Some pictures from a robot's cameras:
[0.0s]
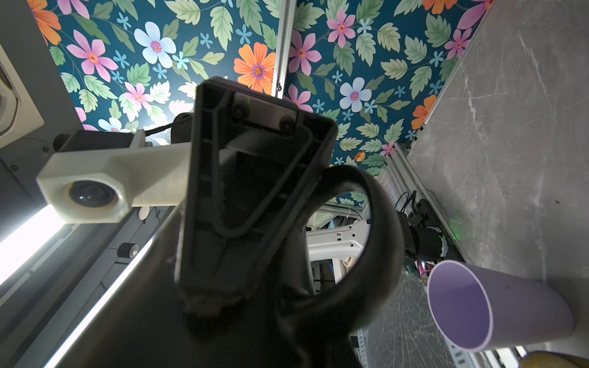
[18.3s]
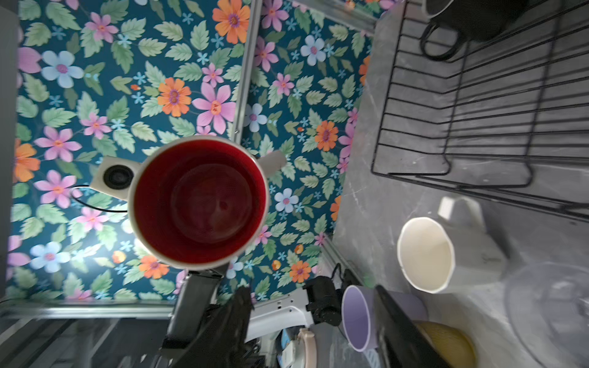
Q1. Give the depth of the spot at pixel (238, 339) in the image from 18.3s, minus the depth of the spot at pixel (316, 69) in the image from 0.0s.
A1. -44.8cm

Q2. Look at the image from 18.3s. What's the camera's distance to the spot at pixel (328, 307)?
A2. 45.7cm

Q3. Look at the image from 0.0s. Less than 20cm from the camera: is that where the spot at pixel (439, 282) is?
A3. No

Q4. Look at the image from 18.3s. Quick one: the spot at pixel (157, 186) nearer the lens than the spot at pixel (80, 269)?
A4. Yes

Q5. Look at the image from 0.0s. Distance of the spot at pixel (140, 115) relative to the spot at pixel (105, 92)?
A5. 8.8cm

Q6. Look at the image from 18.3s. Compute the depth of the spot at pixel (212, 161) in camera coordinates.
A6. 17.0cm

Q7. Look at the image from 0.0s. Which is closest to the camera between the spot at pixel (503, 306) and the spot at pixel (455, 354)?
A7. The spot at pixel (503, 306)

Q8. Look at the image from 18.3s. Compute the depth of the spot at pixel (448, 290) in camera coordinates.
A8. 23.3cm

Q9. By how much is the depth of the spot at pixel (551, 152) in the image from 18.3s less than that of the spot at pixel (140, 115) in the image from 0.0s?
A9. 35.3cm

